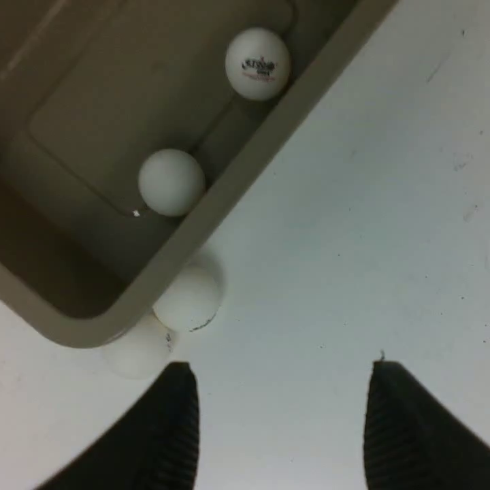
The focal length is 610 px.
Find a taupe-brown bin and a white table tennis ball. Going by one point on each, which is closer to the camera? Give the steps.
Taupe-brown bin: pixel (8, 101), depth ~ 41.1 cm
White table tennis ball: pixel (258, 56), depth ~ 35.9 cm
Compare the depths: 35.9 < 41.1
Closer: white table tennis ball
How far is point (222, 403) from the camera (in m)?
0.373
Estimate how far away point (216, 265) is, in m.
0.385
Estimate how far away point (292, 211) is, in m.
0.385
